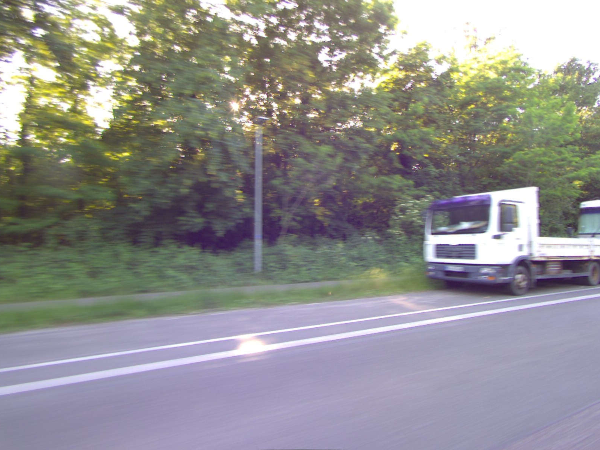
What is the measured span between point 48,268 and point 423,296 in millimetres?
9939

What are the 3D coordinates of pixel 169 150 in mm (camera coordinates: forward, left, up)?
(11122, 3900, 2146)

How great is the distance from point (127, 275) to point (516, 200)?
11182mm

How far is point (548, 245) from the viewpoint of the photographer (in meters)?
10.2

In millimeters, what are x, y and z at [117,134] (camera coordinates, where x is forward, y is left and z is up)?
(13914, 6820, 3257)

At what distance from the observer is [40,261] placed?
34.5ft

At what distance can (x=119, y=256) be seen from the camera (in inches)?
474

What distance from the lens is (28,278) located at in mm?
9299

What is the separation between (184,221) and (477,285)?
977cm

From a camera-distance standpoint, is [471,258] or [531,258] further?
[531,258]

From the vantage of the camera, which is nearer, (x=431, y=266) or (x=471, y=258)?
(x=471, y=258)

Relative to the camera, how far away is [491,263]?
9.20 meters

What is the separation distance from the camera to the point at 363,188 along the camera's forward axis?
2072 centimetres

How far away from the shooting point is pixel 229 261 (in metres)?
13.4

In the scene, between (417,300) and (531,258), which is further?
(531,258)

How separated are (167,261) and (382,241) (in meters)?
9.92

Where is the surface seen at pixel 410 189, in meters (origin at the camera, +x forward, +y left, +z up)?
(19.50, -5.85, 1.83)

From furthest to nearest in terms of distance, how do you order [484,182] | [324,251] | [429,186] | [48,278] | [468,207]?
[484,182] > [429,186] > [324,251] > [468,207] > [48,278]

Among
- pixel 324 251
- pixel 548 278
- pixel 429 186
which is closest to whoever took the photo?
pixel 548 278

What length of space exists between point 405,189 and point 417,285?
9.93 meters

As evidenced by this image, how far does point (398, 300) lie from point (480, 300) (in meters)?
1.83

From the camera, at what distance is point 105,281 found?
34.0 ft

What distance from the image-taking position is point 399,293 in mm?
9381
